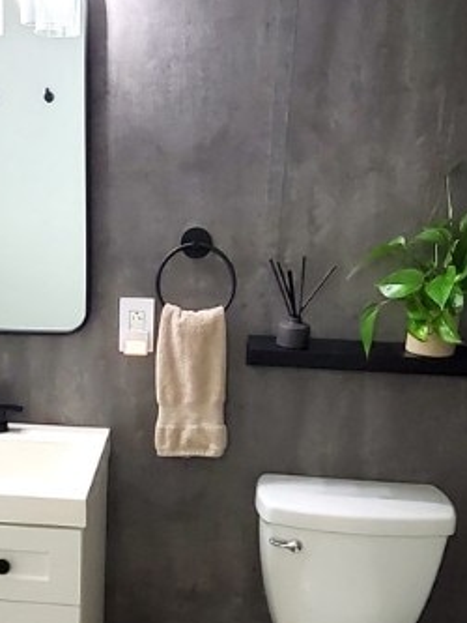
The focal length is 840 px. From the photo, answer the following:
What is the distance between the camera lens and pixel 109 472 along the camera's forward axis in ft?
6.84

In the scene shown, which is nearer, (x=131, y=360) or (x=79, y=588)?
(x=79, y=588)

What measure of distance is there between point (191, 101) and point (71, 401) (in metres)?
0.76

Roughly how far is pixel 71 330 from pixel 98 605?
27.2 inches

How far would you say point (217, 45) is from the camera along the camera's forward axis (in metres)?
1.96

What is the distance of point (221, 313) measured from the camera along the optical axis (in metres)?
2.00

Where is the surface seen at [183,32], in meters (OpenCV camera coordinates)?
(-0.12, -0.60, 1.95)

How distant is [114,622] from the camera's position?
7.08 feet

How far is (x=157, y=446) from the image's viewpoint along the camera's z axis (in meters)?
2.01

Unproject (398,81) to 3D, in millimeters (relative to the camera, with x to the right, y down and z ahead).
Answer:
(351, -489, 1990)

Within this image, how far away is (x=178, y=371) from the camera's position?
6.58ft

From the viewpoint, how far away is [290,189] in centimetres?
202

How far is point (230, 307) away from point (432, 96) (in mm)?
630

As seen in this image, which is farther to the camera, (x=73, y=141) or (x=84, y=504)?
(x=73, y=141)

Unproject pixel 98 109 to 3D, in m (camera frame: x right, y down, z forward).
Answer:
(-0.31, -0.45, 1.98)

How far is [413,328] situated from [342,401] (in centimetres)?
27

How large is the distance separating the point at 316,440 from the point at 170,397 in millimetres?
383

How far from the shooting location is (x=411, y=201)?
2028 mm

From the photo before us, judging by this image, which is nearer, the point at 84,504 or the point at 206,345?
the point at 84,504

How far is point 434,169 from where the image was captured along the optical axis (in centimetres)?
202

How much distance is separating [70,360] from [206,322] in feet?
1.18
